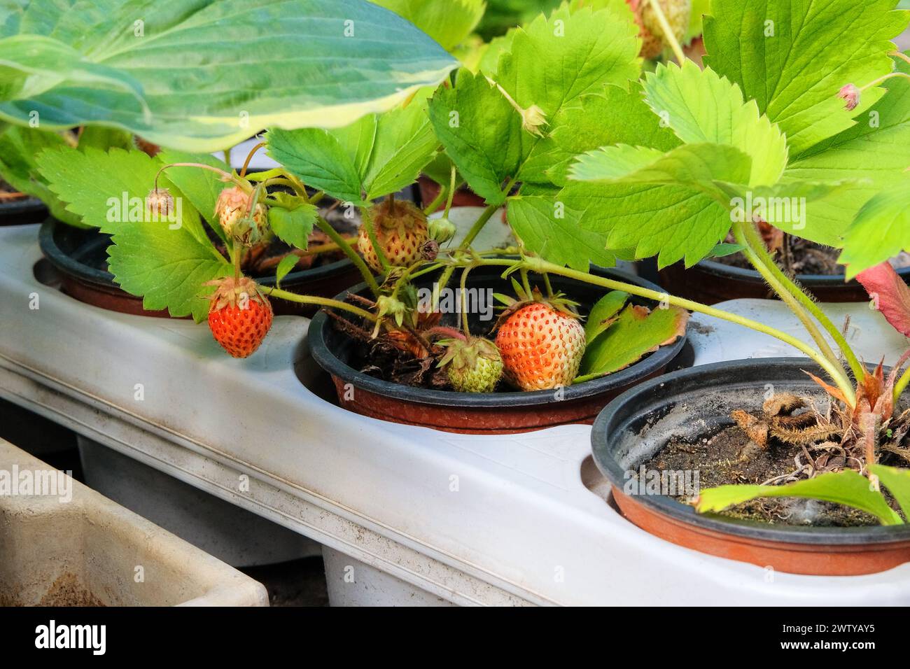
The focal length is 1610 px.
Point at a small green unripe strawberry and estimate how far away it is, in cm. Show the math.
Location: (472, 364)
Opposite edges: (437, 342), (499, 381)
Apparent size = sqrt((499 - 437)**2 + (381 - 342)**2) = 73 px
Actual size ~ 2.4 cm
Distance = focal length * actual size / apparent size = 1610 * 2.4 / 73 = 52.9 cm
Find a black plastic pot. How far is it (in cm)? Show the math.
Location: (479, 403)
Opposite edges: (332, 378), (682, 348)
Apparent size = sqrt((682 - 332)**2 + (378 - 348)**2) = 351 px
Actual size ~ 11.8 cm
Distance = focal length * actual size / apparent size = 1610 * 11.8 / 351 = 54.1 cm
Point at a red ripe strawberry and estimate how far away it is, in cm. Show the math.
Location: (540, 343)
Opposite edges: (537, 390), (539, 293)
Apparent size = sqrt((539 - 537)**2 + (390 - 293)**2) = 97 px
Actual size ~ 3.3 cm
Distance = focal length * actual size / apparent size = 1610 * 3.3 / 97 = 54.8 cm
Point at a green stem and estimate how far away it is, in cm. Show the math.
Location: (682, 304)
Opposite edges: (472, 260), (852, 386)
Apparent size = sqrt((852 - 472)**2 + (386 - 260)**2) = 400 px
Actual size ~ 12.6 cm
Distance = focal length * actual size / apparent size = 1610 * 12.6 / 400 = 50.7 cm
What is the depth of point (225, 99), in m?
0.433
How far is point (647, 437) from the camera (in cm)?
52.3
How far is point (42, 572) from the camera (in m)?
0.548
